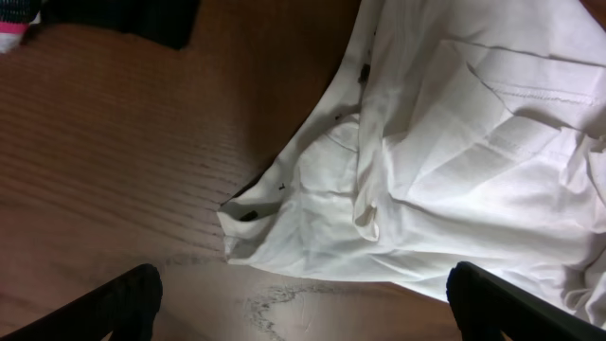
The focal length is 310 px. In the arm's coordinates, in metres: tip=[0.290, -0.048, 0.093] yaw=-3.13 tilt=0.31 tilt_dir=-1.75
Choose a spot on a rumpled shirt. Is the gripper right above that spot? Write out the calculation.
Rumpled shirt: at (454, 170)
Spot straight below the gripper: (294, 199)
Offset right in the image: about 0.100 m
Offset up in the image: about 0.020 m
Image right, in the arm's axes = (cos(yaw), sin(yaw)) = (cos(-3.13), sin(-3.13)) = (-1.000, -0.012)
Image up, in the arm's axes = (-sin(yaw), cos(yaw)) = (0.012, -1.000)
Move = offset right * image right + offset up * image up = 0.100 * (-1.000, -0.012) + 0.020 * (0.012, -1.000) = (-0.100, -0.021) m
Target = tip + move = (0.290, -0.048) + (-0.100, -0.021) = (0.190, -0.069) m
Distance to move = sqrt((-0.100)^2 + (-0.021)^2) = 0.102 m
Lined up (within 0.02 m)? 0.102 >= 0.02, so no
